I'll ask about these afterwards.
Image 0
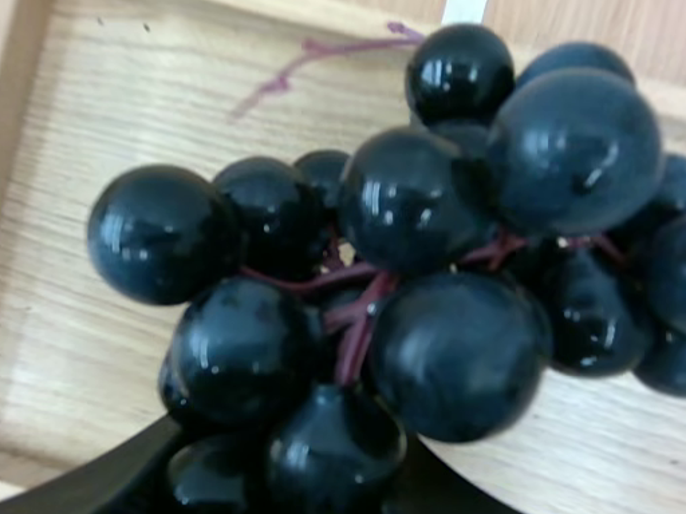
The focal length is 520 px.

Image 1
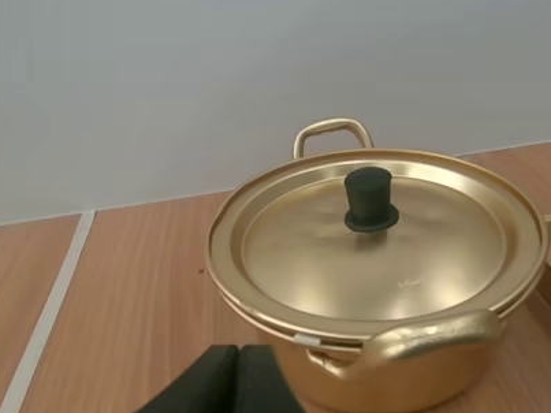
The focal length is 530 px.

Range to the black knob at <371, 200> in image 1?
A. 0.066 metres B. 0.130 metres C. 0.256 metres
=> C
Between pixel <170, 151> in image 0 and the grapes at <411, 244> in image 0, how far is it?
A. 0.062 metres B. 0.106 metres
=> B
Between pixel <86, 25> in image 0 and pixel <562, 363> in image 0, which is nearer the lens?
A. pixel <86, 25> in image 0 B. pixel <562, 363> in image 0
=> B
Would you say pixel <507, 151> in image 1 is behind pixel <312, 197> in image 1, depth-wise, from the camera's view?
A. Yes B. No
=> A
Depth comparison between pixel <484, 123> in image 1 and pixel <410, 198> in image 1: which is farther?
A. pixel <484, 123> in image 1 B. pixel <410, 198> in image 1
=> A
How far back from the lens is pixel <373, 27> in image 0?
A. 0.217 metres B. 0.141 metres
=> B
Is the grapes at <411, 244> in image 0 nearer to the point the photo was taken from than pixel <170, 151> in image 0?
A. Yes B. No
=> A
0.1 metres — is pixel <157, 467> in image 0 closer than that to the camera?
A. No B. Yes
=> B
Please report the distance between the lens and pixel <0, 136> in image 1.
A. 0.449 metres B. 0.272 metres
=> A
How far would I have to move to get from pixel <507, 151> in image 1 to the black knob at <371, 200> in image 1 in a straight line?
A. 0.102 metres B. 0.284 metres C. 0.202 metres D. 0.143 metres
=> B
